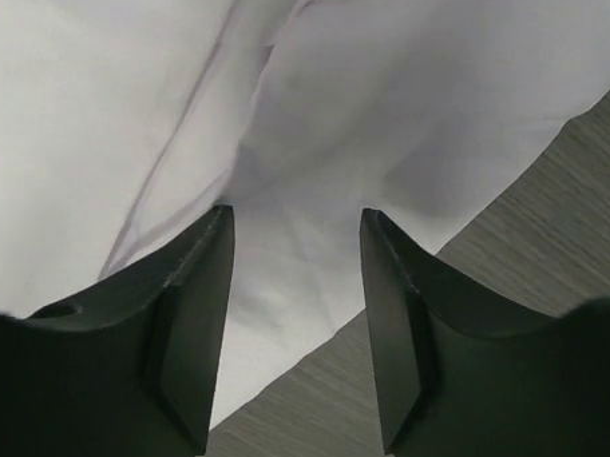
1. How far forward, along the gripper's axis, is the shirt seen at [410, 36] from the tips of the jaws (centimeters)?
Something like 2.9 centimeters.
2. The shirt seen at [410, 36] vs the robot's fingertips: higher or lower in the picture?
The shirt seen at [410, 36] is higher in the picture.
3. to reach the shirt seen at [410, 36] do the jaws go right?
yes
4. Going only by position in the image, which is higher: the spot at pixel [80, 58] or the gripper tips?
The spot at pixel [80, 58] is higher in the image.
